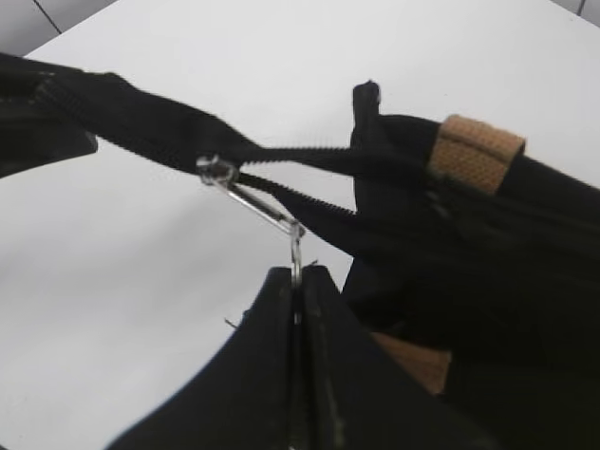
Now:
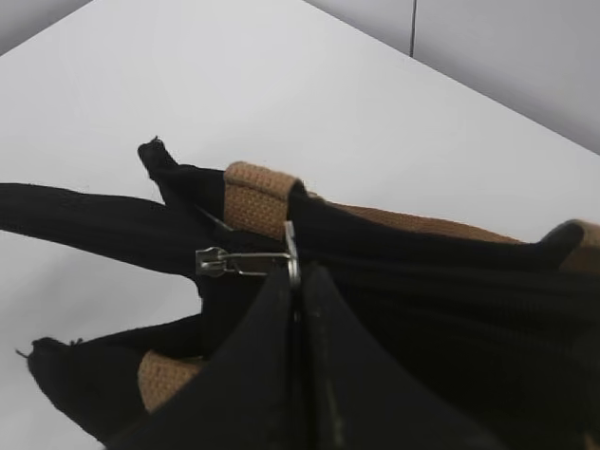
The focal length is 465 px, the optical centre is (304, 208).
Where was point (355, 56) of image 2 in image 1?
[513, 10]
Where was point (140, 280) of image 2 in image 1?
[269, 234]
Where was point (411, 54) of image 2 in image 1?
[579, 13]
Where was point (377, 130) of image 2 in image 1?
[538, 96]
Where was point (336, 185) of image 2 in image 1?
hidden
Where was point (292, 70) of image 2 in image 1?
[438, 23]
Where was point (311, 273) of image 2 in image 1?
on the gripper
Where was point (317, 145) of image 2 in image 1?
[465, 108]
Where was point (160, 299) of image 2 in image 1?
[289, 255]
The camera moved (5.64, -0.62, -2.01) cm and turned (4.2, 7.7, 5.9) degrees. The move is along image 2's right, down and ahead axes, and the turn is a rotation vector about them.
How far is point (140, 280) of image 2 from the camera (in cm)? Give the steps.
Same point in image 1: (269, 234)
Lens distortion: small
With the camera's turn undone = (269, 234) rotated by (-4.2, -7.7, -5.9) degrees = (209, 276)
Shift in x = 209 - 140 = 69 px
Pixels from centre = 209 - 304 = -95 px
Depth = (focal length * move right - pixels from centre * move ahead) / shift = (465 * 5.64 - (-95) * (-2.01)) / 69 = (2622.6 - 190.95) / 69 = 2431.65 / 69 = 35.2 cm
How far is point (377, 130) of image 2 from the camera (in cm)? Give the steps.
Same point in image 1: (538, 96)
Lens distortion: small
With the camera's turn undone = (538, 96) rotated by (-4.2, -7.7, -5.9) degrees = (451, 118)
Shift in x = 451 - 377 = 74 px
Pixels from centre = 451 - 304 = 147 px
Depth = (focal length * move right - pixels from centre * move ahead) / shift = (465 * 5.64 - 147 * (-2.01)) / 74 = (2622.6 - (-295.47)) / 74 = 2918.07 / 74 = 39.4 cm
